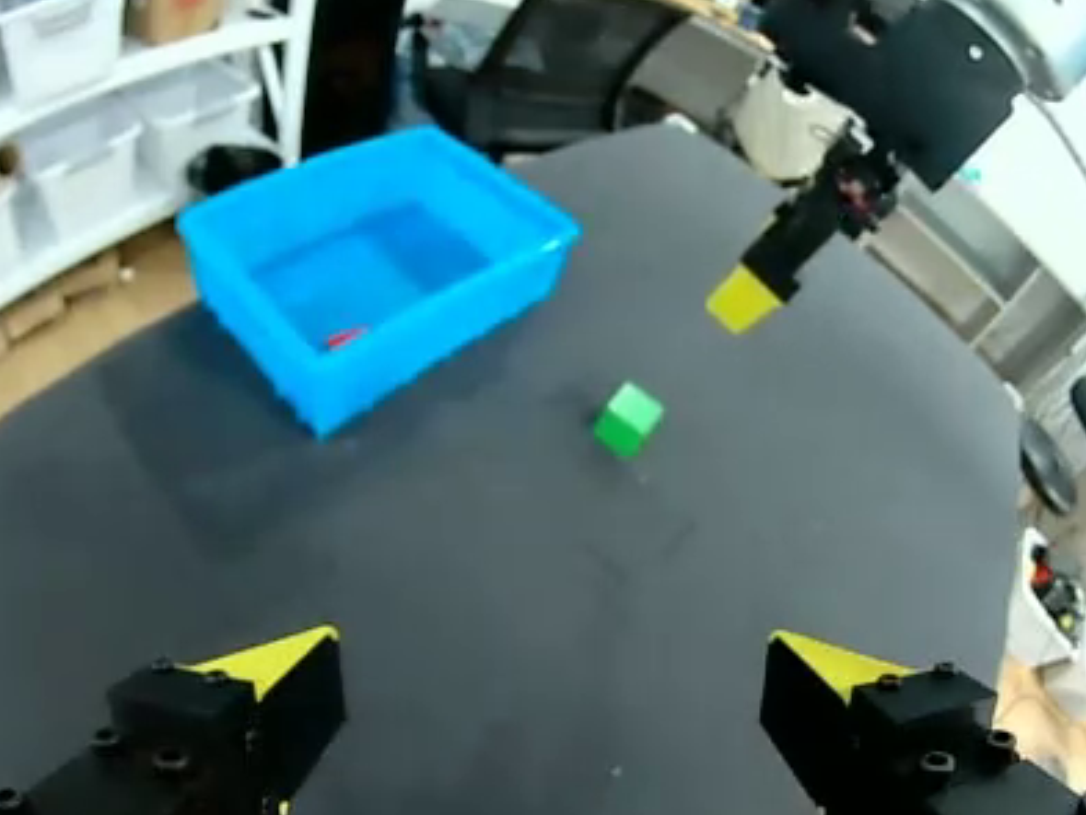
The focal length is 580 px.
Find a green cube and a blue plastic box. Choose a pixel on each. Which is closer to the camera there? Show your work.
Green cube: pixel (628, 418), depth ≈ 36.8 cm
Blue plastic box: pixel (352, 266), depth ≈ 40.8 cm
Comparison: 36.8 < 40.8
Closer: green cube
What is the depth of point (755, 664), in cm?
32.2
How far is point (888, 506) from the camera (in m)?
0.445
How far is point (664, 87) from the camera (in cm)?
220.8
